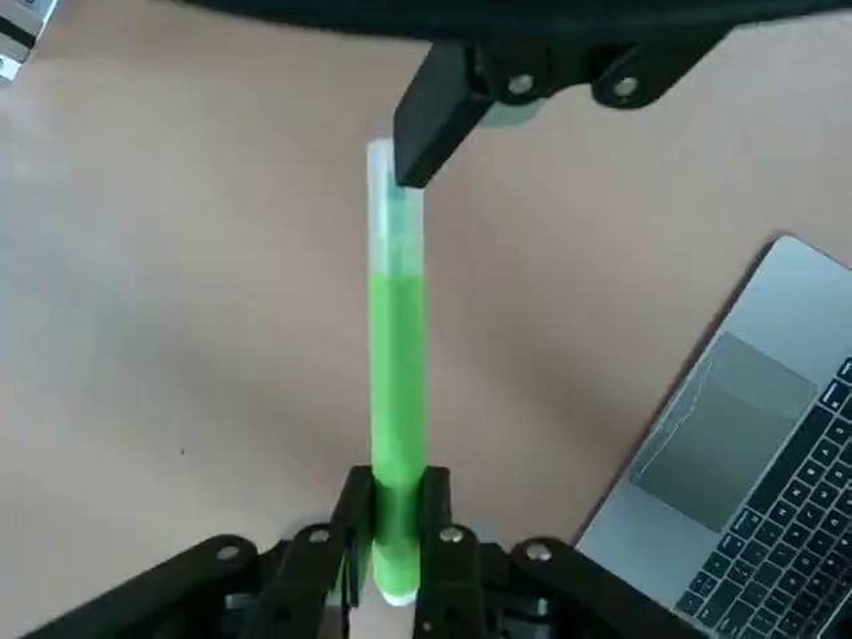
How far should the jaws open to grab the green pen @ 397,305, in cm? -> I'd put it at 1.4 cm.
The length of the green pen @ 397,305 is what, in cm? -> It's 11.3 cm long.
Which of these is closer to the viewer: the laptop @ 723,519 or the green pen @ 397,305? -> the green pen
